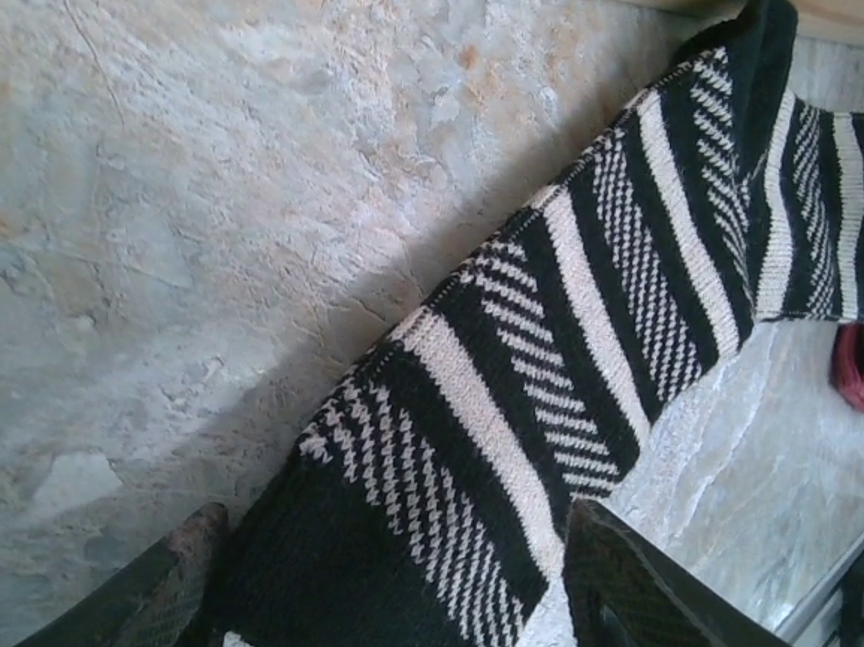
(1) The sock @ (x=395, y=562) relative to the end effector axis, up/down, as seen from the wrist camera in cm?
Solution: Down by 1.4 cm
(2) please estimate depth for the sock @ (x=395, y=562)
(in cm)
Solution: 10.8 cm
